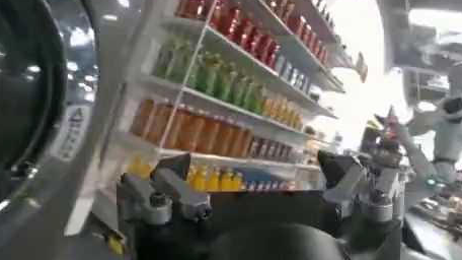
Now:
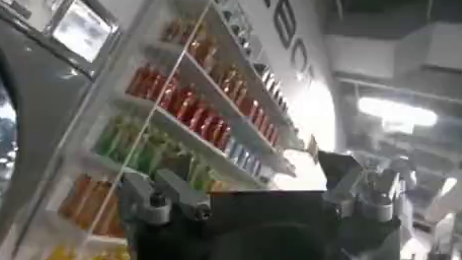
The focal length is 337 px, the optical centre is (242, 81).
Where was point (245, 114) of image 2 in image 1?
[293, 31]
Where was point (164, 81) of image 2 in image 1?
[212, 0]
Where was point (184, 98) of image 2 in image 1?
[233, 16]
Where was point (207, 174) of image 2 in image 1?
[259, 91]
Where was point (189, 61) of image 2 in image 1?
out of view
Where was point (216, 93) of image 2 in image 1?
[263, 11]
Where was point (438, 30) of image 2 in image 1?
out of view
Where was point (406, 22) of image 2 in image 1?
out of view
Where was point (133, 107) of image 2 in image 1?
[183, 29]
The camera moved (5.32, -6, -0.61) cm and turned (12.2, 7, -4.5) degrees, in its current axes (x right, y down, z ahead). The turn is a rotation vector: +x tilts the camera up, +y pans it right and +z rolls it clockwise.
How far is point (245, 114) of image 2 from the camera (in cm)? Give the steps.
Same point in image 1: (293, 31)
Lens distortion: small
Corrected for the turn = (293, 31) rotated by (-12.2, -7, 4.5) degrees = (252, 106)
Shift in y = 106 − 114 = -8 px, too small to triangulate
Depth ≈ 261.2 cm
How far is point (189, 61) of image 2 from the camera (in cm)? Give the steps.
Same point in image 1: out of view, so can't triangulate
Depth ≈ 173.9 cm
